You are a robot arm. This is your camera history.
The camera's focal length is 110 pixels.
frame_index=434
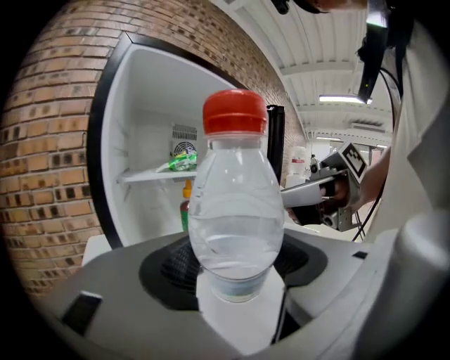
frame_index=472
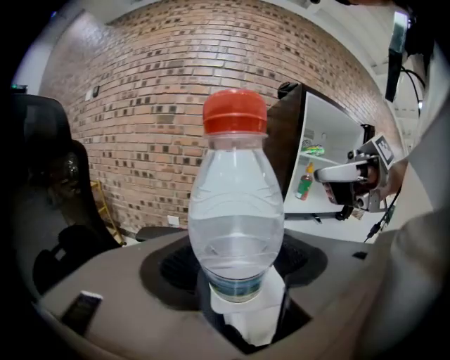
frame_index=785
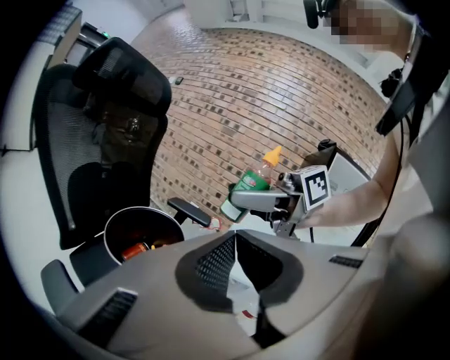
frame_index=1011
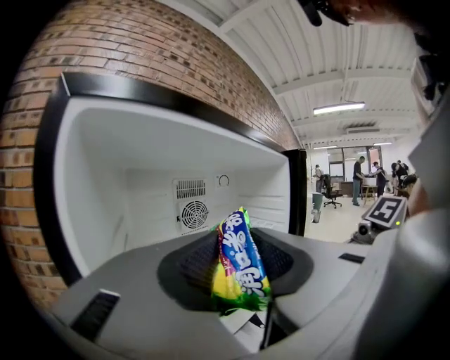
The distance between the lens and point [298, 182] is 27.7cm.
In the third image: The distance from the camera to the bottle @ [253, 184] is 19.1cm.
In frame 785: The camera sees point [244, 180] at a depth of 19.7cm.
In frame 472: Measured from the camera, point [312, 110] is 31.4cm away.
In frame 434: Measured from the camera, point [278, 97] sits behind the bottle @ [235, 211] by 123.9cm.
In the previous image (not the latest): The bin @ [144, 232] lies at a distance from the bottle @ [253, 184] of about 43.7cm.
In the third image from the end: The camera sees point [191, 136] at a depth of 56.3cm.
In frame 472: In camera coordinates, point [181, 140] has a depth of 56.3cm.
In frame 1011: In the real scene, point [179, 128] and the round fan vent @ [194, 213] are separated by 25.9cm, point to point.
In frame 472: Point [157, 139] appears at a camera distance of 54.4cm.
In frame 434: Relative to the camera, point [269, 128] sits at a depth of 32.7cm.
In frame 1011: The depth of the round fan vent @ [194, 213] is 28.1cm.
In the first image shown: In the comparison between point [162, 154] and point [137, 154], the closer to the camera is point [137, 154].
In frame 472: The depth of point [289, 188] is 32.4cm.
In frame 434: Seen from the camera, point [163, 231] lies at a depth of 30.8cm.
